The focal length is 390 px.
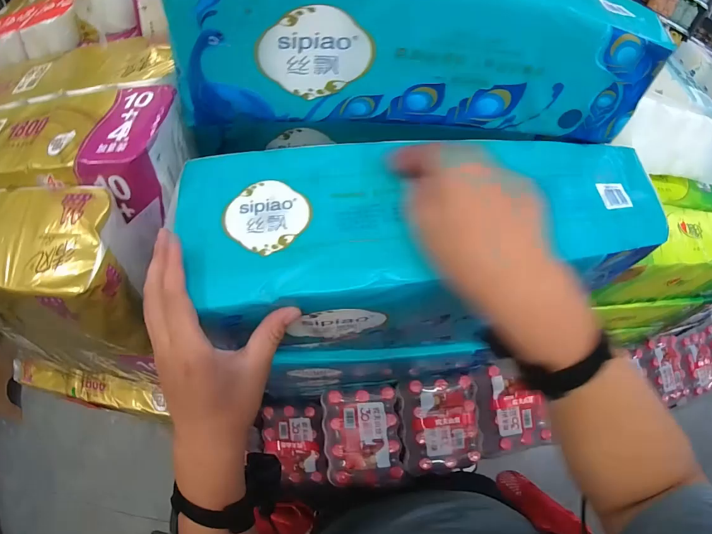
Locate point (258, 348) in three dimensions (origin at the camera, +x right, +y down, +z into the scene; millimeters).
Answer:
(-80, 65, 302)

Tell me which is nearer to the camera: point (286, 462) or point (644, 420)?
point (644, 420)

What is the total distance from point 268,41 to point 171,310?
0.745ft

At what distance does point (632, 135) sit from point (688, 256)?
0.797 ft

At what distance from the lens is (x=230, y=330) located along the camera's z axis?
0.329m

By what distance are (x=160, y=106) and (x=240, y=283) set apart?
0.192 m

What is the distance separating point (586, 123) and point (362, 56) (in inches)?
10.90

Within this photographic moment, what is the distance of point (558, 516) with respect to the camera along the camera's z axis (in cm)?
36.2

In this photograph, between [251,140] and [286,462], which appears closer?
[251,140]

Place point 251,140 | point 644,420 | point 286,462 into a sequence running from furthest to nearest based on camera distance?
point 286,462
point 251,140
point 644,420

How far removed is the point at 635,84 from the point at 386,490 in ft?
2.895

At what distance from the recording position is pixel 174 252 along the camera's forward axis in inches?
10.93

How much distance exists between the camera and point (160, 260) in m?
0.279

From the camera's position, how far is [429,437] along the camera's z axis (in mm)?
810

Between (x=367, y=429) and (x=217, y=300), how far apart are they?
634 millimetres

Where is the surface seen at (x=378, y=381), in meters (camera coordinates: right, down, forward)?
(0.047, 0.270, 0.884)

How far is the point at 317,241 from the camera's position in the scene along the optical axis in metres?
0.310

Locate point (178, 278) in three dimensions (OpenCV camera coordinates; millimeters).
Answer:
(-137, 10, 275)

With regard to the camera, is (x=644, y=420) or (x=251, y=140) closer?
(x=644, y=420)

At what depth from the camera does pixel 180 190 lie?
1.057 ft

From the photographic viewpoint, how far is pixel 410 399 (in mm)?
883

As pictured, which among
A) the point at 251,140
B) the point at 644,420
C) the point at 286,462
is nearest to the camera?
the point at 644,420

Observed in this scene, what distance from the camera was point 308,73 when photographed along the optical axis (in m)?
0.312
